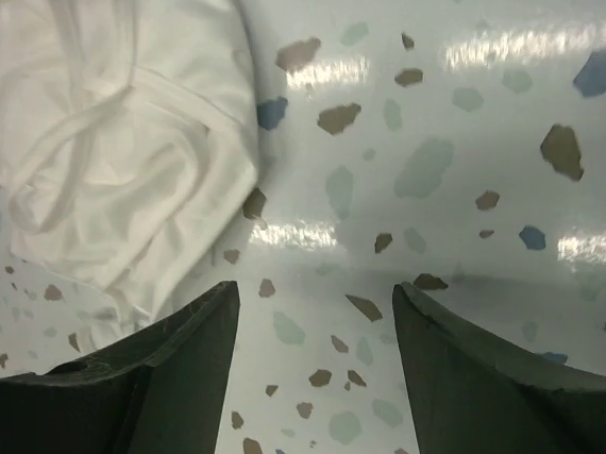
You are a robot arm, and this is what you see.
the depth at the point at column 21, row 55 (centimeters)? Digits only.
18.8
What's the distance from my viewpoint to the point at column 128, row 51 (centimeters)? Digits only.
18.6
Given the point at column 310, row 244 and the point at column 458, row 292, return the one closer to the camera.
point at column 458, row 292
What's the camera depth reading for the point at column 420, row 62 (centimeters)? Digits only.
15.2
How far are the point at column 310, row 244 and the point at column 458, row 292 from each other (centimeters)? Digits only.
6.7
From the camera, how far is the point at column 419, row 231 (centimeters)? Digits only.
16.5
